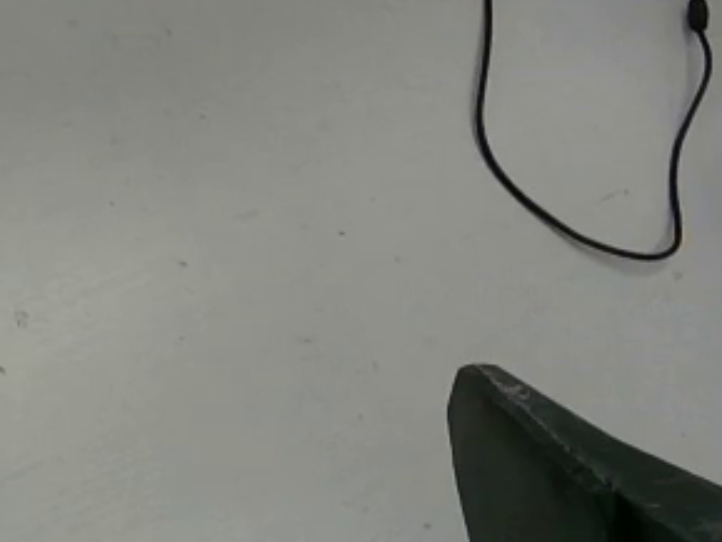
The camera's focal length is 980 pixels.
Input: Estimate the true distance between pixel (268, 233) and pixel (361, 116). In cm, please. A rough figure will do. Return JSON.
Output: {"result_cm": 8}
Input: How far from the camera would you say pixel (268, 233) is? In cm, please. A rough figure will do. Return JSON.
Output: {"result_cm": 39}
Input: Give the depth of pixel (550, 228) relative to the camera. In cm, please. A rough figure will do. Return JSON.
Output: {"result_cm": 48}
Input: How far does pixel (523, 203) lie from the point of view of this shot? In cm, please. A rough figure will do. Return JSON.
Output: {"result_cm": 47}
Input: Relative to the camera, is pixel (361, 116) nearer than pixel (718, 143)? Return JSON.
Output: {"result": true}
